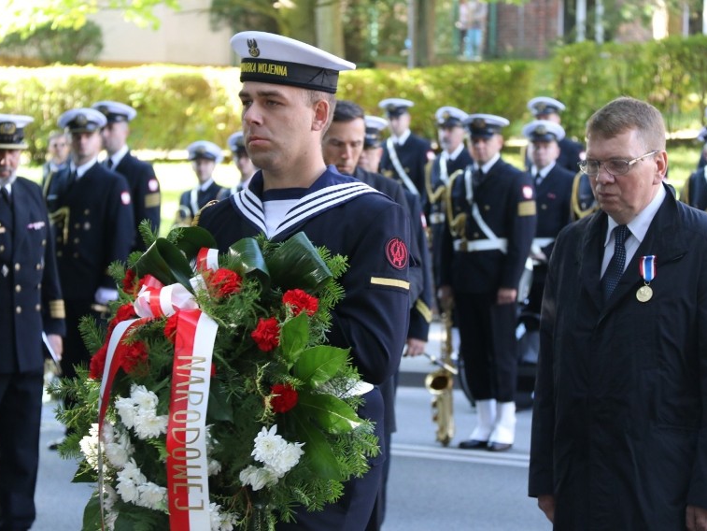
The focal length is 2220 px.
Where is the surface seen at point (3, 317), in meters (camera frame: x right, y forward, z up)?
(-1.84, 11.72, -0.27)

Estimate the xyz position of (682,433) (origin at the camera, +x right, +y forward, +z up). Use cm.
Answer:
(97, 658, -50)

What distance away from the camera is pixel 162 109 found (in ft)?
123

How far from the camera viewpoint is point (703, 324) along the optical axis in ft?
21.4

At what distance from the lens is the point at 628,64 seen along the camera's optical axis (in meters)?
30.2

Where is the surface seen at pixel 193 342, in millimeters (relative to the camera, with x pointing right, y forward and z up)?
(-379, 5277, -183)

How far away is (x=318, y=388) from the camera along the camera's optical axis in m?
5.40

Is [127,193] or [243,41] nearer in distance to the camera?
[243,41]

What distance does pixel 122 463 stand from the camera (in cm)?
542

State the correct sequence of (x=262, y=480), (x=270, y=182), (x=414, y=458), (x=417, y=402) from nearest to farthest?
(x=262, y=480), (x=270, y=182), (x=414, y=458), (x=417, y=402)

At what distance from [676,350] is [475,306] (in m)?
9.94

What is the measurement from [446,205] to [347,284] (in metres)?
11.6

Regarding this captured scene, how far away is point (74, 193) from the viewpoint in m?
16.3

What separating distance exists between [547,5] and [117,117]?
91.7ft

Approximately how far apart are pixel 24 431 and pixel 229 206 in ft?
18.6

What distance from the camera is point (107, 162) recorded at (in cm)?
1891

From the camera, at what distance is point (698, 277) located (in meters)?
6.61

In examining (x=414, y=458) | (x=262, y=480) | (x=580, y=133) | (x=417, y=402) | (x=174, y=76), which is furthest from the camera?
(x=174, y=76)

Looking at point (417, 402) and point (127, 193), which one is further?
point (417, 402)

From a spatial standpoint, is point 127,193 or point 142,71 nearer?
point 127,193

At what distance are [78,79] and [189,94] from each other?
194cm

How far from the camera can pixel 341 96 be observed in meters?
35.2

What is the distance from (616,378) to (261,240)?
4.89 ft
